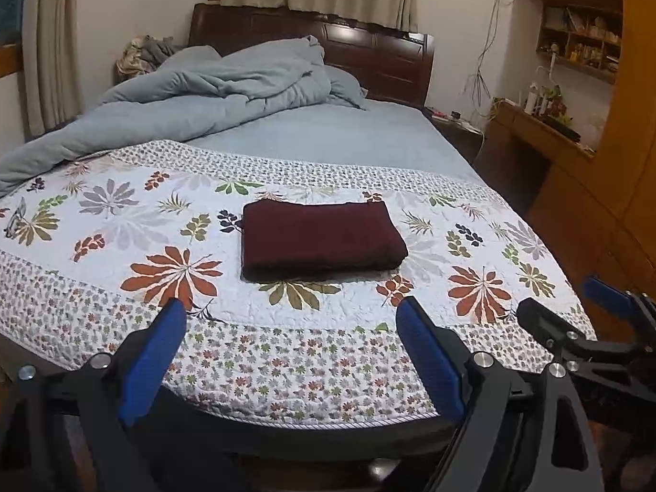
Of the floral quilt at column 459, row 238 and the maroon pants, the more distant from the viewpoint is the floral quilt.
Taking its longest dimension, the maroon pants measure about 32 cm.
